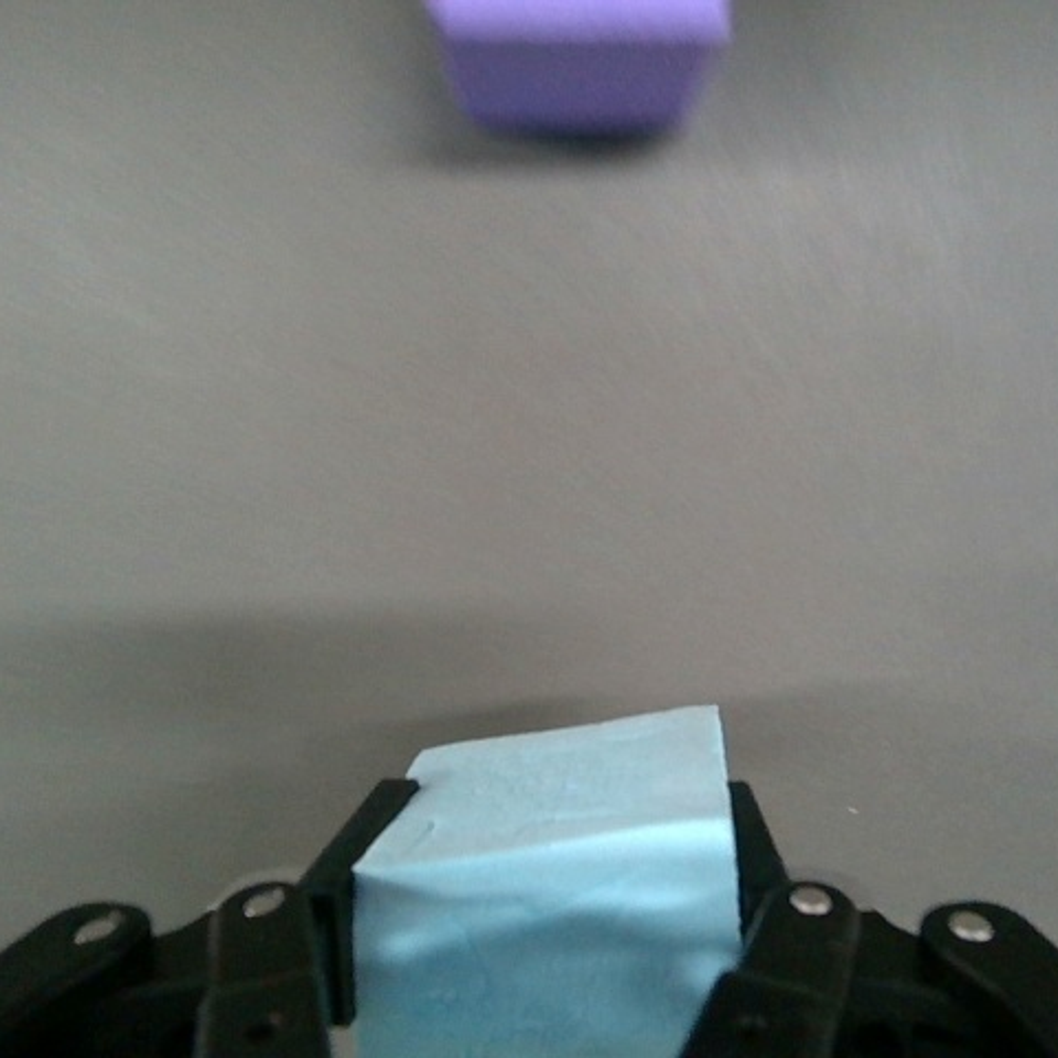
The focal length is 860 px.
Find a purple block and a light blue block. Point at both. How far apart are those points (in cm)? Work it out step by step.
Purple block: at (578, 67), depth: about 20.6 cm
Light blue block: at (547, 893), depth: about 13.0 cm
Gap across the image: about 16.9 cm
Depth gap = 20.6 - 13.0 = 7.6 cm
Distance = sqrt(gap across the image^2 + depth gap^2) = sqrt(16.9^2 + 7.6^2) = 18.5 cm
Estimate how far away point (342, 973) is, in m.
0.122
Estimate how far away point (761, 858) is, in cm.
12.8
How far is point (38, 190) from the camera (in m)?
0.230
